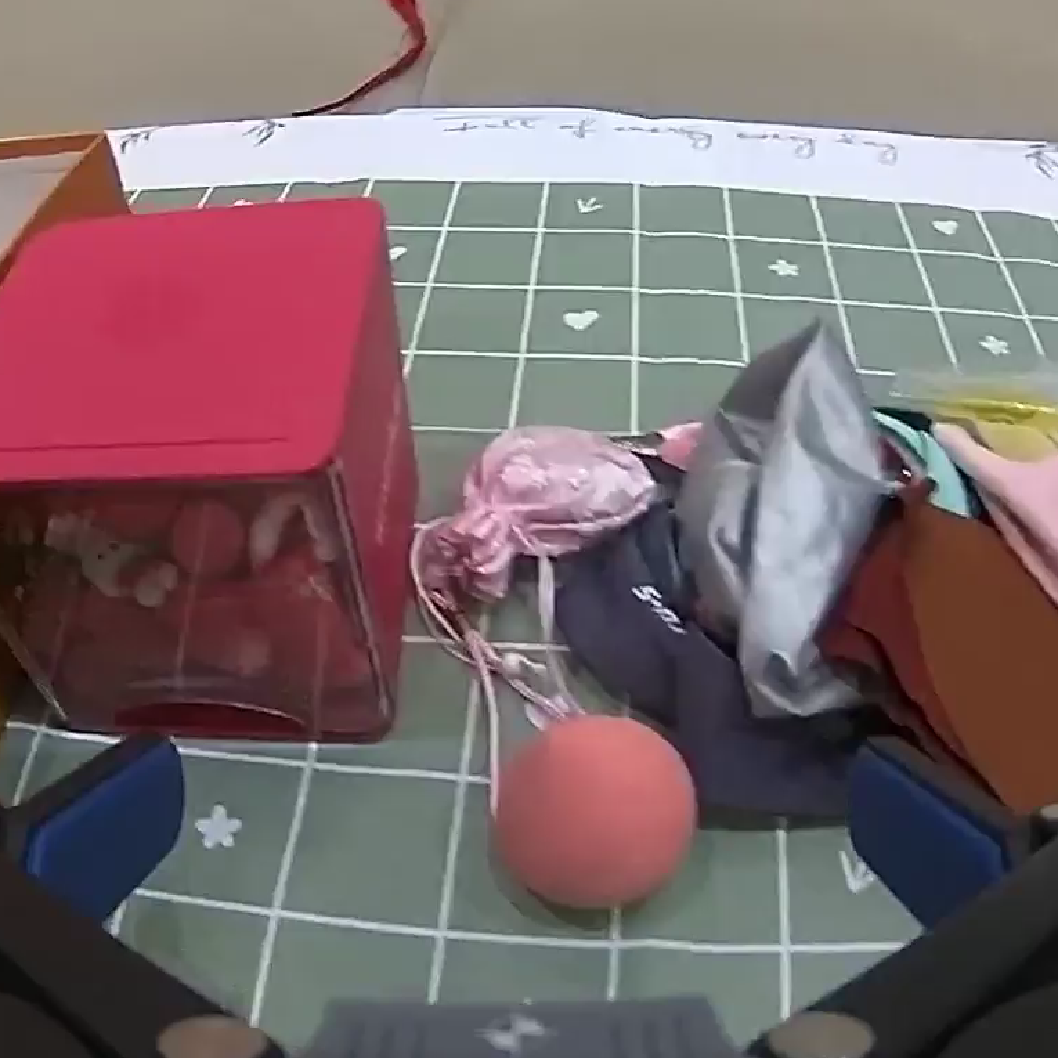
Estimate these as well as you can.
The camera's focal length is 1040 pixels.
Prompt: If the camera's axes are x forward, y left, z up, what are the coordinates of the red lid relative to the camera, in meters?
Response: (0.252, 0.084, 0.040)

Prompt: Find the coral ball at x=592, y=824 in the camera frame (x forward, y left, z up) and report its coordinates in meters.
Response: (0.240, -0.018, -0.077)

